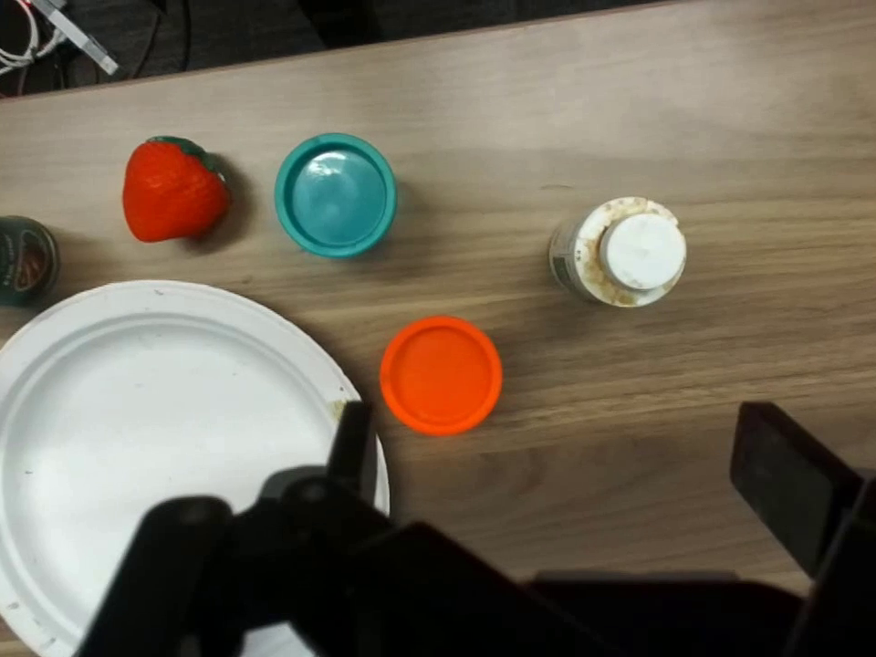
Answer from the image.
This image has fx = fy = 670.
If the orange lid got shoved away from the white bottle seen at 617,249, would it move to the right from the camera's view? No.
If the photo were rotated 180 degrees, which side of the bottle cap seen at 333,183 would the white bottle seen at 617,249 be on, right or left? Left.
